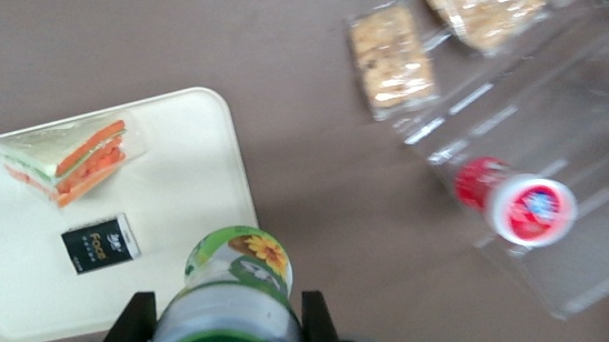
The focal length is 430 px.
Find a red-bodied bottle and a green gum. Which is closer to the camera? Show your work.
Red-bodied bottle: pixel (516, 205), depth ≈ 32.0 cm
Green gum: pixel (227, 339), depth ≈ 12.3 cm
Depths: 12.3 < 32.0
Closer: green gum
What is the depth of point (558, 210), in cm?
31.9
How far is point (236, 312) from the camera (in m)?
0.126
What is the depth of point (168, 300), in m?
0.539
